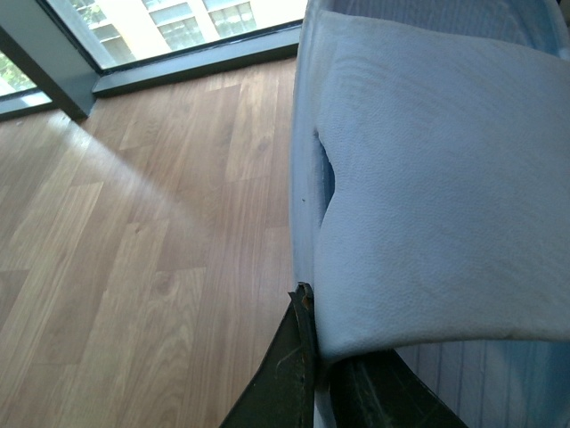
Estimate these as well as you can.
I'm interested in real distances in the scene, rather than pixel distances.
What is the distance between the point at column 502, row 102 and the point at column 47, row 314, measured point to point? Answer in a sentence.
Answer:
I'd say 80.6 centimeters.
The point at column 210, row 239 or the point at column 328, row 341: which one is farther away from the camera? Answer in a sentence.
Answer:
The more distant is the point at column 210, row 239.
Is the point at column 513, row 283 in front of the point at column 152, row 294, as seen from the camera? (Y/N)
Answer:
Y
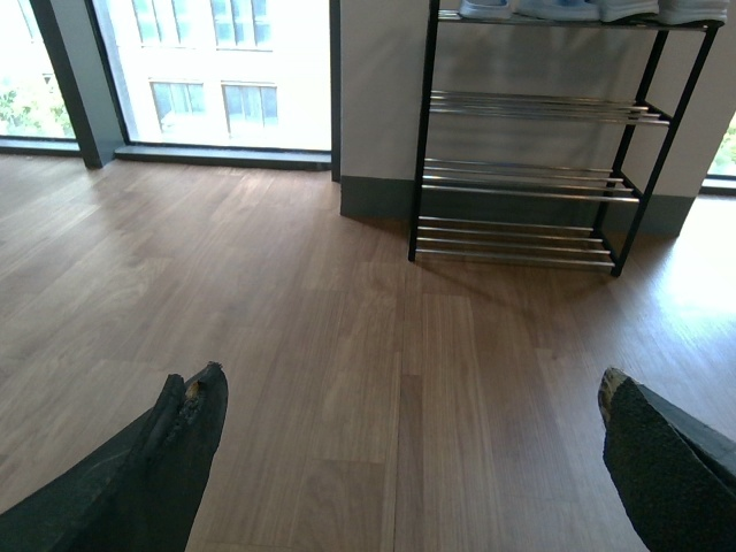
What is the distance between the point at column 257, row 170 and the point at column 418, row 362, measured point to point? Answer in a sentence.
Answer:
I'd say 106.5 centimeters.
The point at column 52, row 188 or the point at column 331, row 390: which one is farther away from the camera? Answer in a sentence.
Answer:
The more distant is the point at column 52, row 188.
Is the point at column 706, row 512 in front of the point at column 418, row 362, as seen from the camera? (Y/N)
Answer:
Y
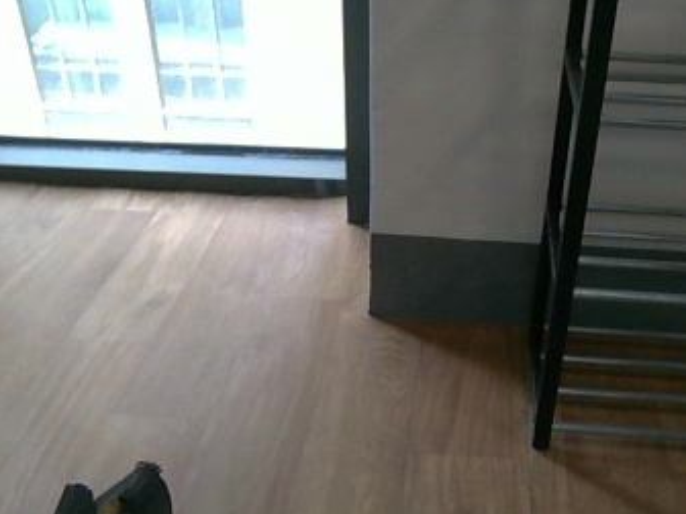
What is the distance between the point at column 597, row 506 and the point at column 433, row 388, measured point to point? Answer in a sentence.
Answer:
I'd say 23.1 centimeters.
The point at column 609, row 512 or the point at column 290, row 329: which one is farther away from the camera? Answer in a sentence.
Answer:
The more distant is the point at column 290, row 329.
Is the point at column 597, row 506 in front of the point at column 233, row 235, as seen from the camera? (Y/N)
Answer:
Y
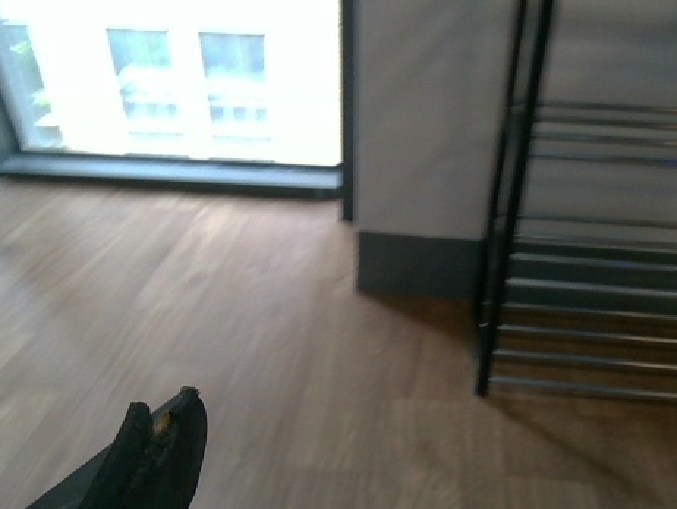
What is the distance between the point at column 295, row 352 and the point at column 277, row 496, measured point to point? Answer in a sentence.
Answer:
I'd say 24.4 centimeters.
The point at column 277, row 496 or the point at column 44, row 335: which one is farther away from the camera? Answer in a sentence.
Answer:
The more distant is the point at column 44, row 335.
Is the point at column 117, row 255 in front of the point at column 295, row 352, as seen from the camera? (Y/N)
Answer:
N
